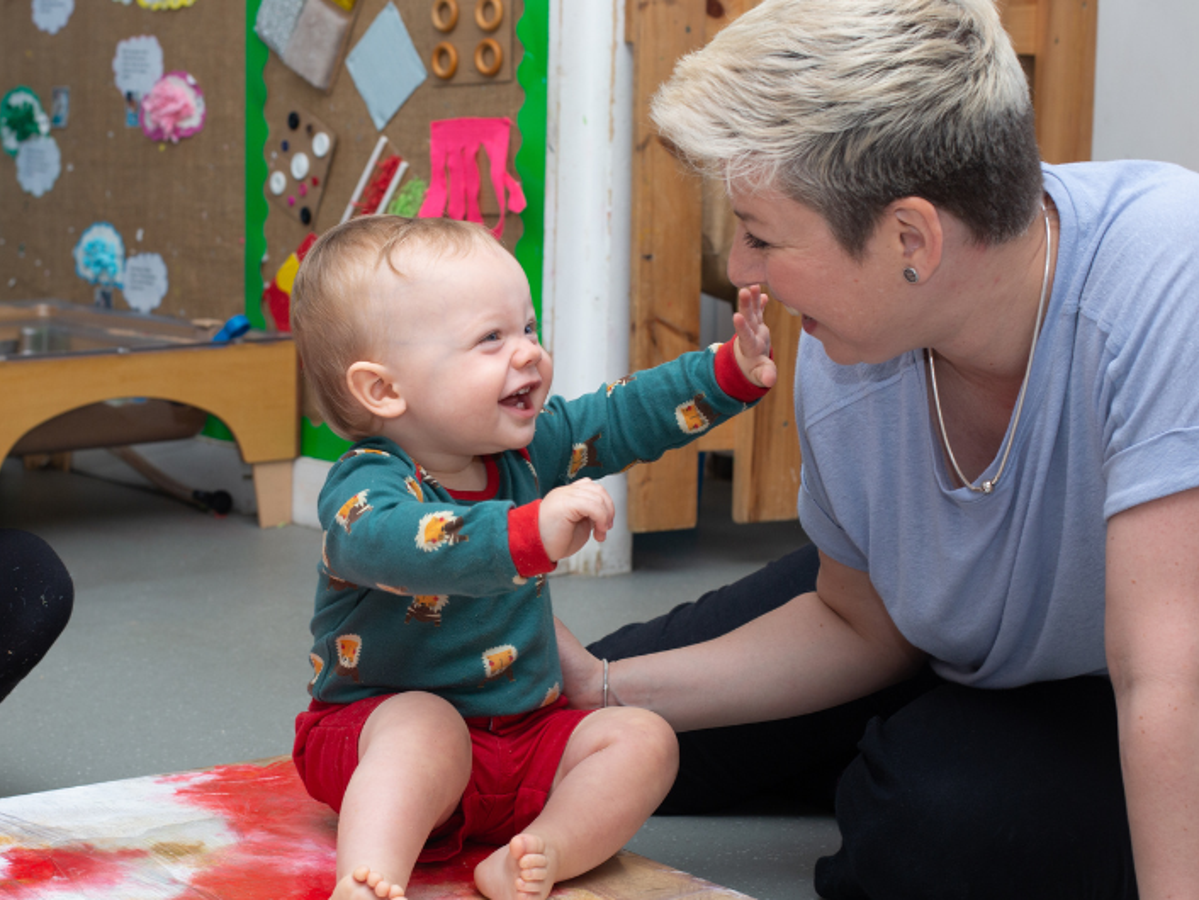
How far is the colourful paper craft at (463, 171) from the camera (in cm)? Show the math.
Edges: (498, 118), (498, 239)
Real size: about 22.7 cm
Size in pixels = 239 - 118 = 121 px
Focal length: about 1410 px
Distance = focal length * real size / size in pixels = 1410 * 22.7 / 121 = 264.5 cm
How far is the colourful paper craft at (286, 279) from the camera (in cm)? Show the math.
Edges: (309, 232), (280, 331)
Real size: about 23.0 cm
Size in pixels = sqrt((309 - 280)^2 + (331 - 232)^2) = 103 px
Distance = focal length * real size / size in pixels = 1410 * 23.0 / 103 = 314.9 cm
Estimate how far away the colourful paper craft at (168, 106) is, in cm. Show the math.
Edges: (174, 70), (174, 143)
Real size: about 17.4 cm
Size in pixels = 143 - 70 = 73 px
Distance = focal length * real size / size in pixels = 1410 * 17.4 / 73 = 336.1 cm
